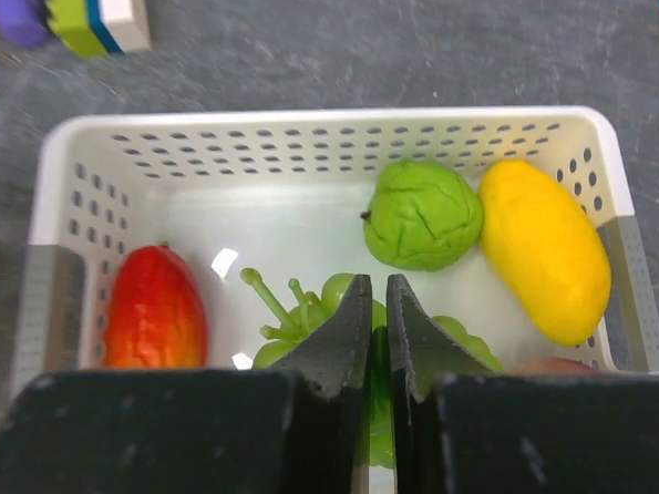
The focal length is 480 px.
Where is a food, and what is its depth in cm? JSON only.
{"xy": [539, 242], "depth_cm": 25.4}
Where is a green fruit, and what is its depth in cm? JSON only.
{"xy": [422, 217], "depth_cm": 26.1}
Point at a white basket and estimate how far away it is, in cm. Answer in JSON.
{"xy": [243, 186], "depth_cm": 31.6}
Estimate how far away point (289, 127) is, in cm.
25.1
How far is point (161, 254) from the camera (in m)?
0.261
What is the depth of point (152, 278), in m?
0.252
